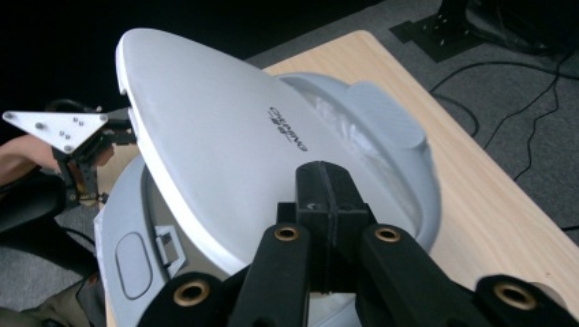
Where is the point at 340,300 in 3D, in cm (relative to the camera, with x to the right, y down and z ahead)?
(2.6, 6.8, 14.6)

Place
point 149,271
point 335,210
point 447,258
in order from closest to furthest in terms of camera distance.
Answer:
point 335,210
point 149,271
point 447,258

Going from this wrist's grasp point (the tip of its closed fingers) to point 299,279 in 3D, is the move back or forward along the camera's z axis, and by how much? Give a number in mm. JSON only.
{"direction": "back", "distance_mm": 54}

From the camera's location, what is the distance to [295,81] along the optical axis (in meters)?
0.217

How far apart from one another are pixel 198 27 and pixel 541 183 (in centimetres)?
144.1

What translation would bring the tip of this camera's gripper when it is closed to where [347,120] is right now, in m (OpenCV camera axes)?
(0.030, -0.035, 0.083)

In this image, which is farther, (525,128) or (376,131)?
(525,128)

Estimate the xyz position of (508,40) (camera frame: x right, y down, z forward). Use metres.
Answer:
(0.989, -0.556, 1.325)

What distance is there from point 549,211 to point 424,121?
842 millimetres

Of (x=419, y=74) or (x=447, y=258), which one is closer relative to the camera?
(x=447, y=258)

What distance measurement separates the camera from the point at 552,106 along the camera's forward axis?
115.6 centimetres

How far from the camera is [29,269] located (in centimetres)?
122.6

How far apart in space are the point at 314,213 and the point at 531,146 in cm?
135.3

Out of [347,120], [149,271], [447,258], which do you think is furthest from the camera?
[447,258]

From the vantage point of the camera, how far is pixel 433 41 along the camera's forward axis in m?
1.419

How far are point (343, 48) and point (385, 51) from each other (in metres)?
0.082

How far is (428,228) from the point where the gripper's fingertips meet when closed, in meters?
0.085

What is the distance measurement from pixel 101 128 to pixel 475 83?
1.399 m

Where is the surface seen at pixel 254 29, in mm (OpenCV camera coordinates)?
(-161, -630, 1387)

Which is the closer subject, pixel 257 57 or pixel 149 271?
pixel 149 271

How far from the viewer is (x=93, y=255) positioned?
665 mm

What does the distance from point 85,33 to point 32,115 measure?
0.985 metres

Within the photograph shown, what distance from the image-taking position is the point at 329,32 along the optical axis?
1.565 m

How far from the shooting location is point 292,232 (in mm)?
75

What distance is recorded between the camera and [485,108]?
1.201 meters

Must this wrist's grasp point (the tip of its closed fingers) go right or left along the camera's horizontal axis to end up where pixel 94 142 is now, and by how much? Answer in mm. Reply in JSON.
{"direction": "left", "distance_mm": 269}

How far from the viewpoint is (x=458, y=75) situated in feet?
4.274
